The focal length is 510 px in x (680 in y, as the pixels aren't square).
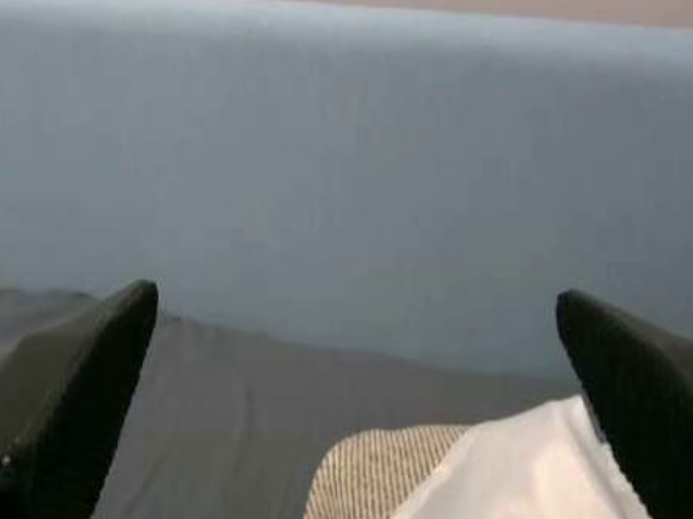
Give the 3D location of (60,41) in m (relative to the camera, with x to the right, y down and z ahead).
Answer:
(-0.420, -0.239, 0.737)

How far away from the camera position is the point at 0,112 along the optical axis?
2.476 feet

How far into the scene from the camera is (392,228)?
2.411 feet

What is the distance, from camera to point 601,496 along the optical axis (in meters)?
0.34

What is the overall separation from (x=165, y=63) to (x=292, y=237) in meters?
0.26

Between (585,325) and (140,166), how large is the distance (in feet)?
2.42

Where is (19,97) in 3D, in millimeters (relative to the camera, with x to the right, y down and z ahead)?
(-494, -183, 750)

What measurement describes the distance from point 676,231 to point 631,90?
15.4 centimetres

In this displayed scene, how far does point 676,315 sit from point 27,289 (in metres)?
0.96

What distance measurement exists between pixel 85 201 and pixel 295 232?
1.074 ft

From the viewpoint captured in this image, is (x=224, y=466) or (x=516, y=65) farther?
(x=516, y=65)

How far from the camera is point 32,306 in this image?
2.324 feet

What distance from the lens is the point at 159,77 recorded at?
2.405 ft

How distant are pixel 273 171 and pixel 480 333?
0.34m

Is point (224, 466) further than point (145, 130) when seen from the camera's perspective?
No

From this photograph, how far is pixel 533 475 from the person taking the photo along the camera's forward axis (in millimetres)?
358

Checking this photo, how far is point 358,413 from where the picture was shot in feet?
1.94

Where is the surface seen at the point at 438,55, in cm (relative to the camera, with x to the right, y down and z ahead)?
(12.0, -20.2, 70.3)

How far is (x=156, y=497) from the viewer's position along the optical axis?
0.46 meters

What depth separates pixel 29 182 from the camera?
30.10 inches

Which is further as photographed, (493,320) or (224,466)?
(493,320)
